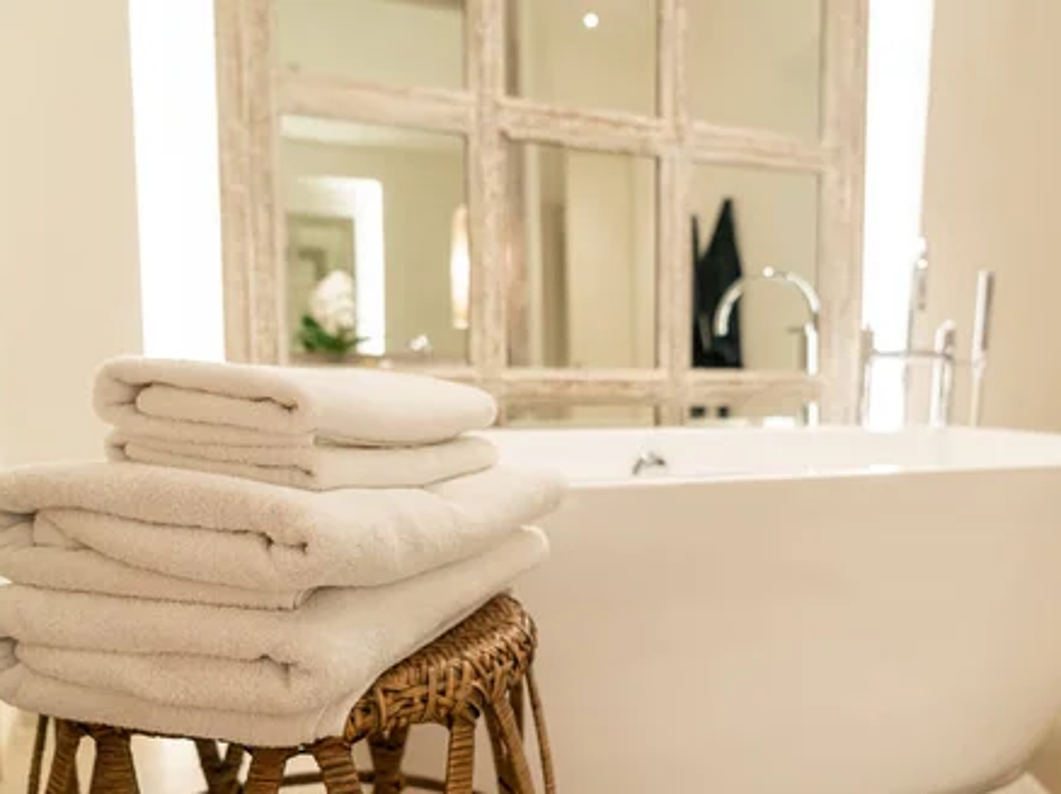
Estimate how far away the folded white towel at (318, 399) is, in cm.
68.3
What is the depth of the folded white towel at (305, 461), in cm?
68.6
